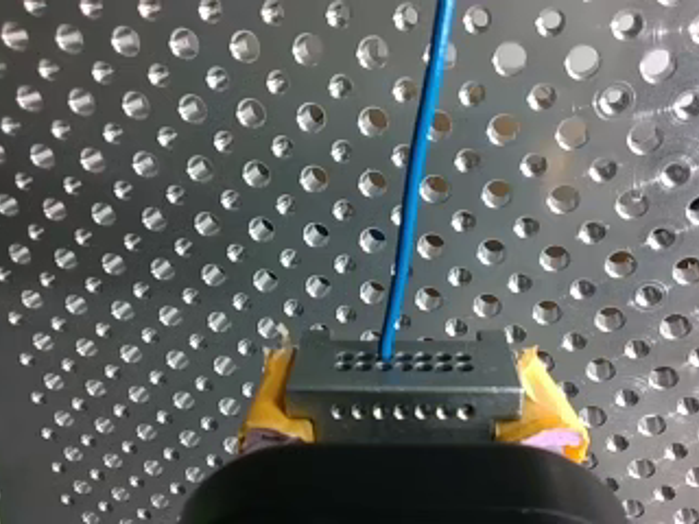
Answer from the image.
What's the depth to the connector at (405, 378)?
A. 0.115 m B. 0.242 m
A. 0.115 m
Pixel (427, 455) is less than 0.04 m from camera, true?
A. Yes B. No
B. No
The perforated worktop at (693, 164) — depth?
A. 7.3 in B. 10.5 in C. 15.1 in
A. 7.3 in
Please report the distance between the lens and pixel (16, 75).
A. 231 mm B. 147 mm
A. 231 mm
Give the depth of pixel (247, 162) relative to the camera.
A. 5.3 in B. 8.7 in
B. 8.7 in
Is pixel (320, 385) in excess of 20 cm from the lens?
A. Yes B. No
B. No
